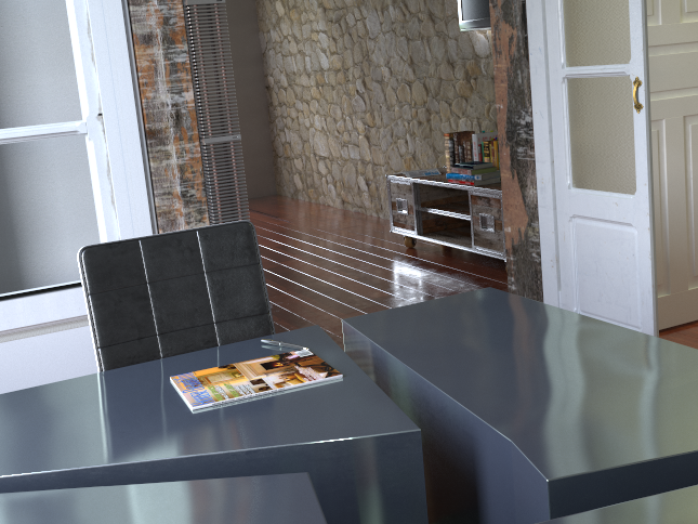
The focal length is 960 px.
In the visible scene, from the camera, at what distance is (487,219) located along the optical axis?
5.46m

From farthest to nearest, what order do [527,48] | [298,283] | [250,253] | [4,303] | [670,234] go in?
[298,283]
[670,234]
[527,48]
[4,303]
[250,253]

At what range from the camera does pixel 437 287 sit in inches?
211

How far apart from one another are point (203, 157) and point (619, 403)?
1.59m

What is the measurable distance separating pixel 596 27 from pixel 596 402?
6.66ft

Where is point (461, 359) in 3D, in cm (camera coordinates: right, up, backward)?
(23, -20, -196)

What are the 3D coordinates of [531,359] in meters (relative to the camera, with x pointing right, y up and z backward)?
(0.37, -0.20, -1.91)

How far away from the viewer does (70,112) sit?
3019mm

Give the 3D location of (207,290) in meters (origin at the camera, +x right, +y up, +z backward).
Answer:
(-0.34, -0.07, -2.31)

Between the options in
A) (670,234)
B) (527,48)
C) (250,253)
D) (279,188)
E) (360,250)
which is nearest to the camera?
(250,253)

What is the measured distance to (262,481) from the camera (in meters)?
1.48

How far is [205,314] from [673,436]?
1188mm

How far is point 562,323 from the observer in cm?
214

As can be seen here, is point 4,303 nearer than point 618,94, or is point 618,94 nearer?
point 4,303

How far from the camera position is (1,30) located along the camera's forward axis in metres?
2.90

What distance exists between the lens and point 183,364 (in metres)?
2.12

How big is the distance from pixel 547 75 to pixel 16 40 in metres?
1.89

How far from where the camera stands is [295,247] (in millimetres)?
6954

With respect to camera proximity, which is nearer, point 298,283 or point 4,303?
point 4,303

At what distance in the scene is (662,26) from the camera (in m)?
3.92

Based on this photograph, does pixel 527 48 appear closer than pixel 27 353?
No

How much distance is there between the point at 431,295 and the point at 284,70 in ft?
15.2

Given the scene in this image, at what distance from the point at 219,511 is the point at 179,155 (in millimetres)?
1608
